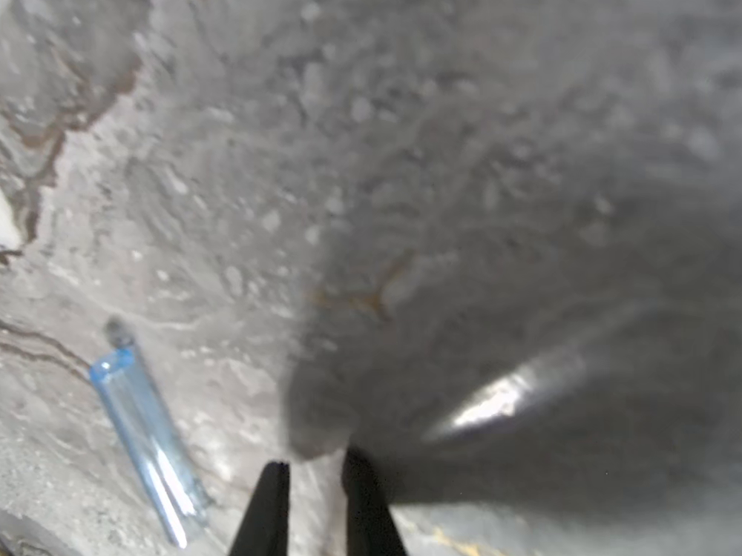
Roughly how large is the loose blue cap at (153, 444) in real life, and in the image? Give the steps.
Physical span ≈ 4.8 cm
Opposite edges: (109, 353), (193, 526)
Apparent span = √((193 − 109)² + (526 − 353)²) = 192 px
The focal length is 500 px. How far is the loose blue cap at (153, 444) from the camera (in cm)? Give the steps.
Distance = focal length × physical span / apparent span = 500 × 4.8 / 192 = 12.5 cm
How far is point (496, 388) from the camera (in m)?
0.072
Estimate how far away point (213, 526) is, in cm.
12.3
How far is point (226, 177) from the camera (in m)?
0.079
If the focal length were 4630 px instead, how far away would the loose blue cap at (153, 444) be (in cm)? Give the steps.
Distance = focal length × physical span / apparent span = 4630 × 4.8 / 192 = 115.8 cm
